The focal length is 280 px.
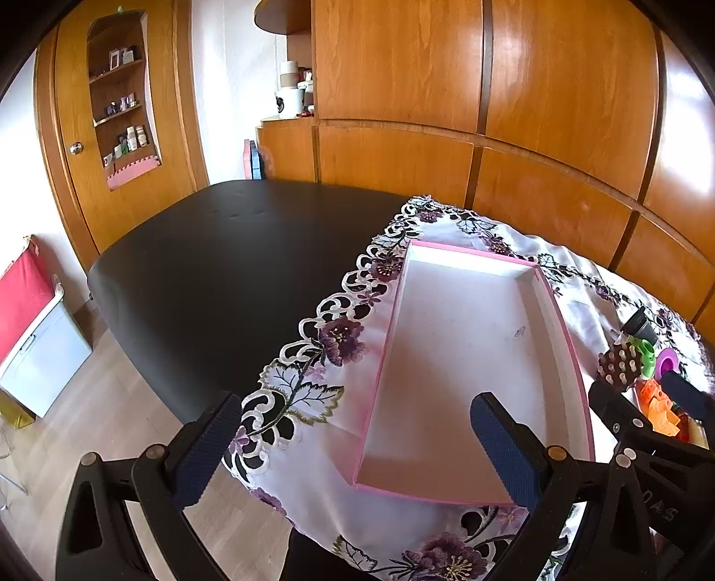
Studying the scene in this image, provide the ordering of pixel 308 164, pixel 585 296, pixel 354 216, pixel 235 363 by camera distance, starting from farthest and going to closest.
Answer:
pixel 308 164
pixel 354 216
pixel 585 296
pixel 235 363

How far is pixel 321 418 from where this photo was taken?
0.210 meters

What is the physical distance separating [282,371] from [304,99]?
2.588ft

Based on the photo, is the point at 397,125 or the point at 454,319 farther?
the point at 397,125

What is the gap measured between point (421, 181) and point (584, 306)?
425 mm

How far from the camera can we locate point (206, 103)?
3.766ft

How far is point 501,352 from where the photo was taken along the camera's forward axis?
0.249m

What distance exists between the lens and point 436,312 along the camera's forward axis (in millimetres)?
291

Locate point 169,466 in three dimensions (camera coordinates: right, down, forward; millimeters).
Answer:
(-53, 44, 55)

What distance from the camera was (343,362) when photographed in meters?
0.251

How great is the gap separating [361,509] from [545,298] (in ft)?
0.994

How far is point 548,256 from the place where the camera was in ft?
1.280

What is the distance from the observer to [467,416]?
20.4 centimetres

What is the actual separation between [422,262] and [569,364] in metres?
0.228

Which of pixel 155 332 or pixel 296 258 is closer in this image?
pixel 155 332

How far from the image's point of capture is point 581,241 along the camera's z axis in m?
0.433

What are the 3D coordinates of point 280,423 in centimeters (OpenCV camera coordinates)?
(-6.1, 9.1, 20.6)
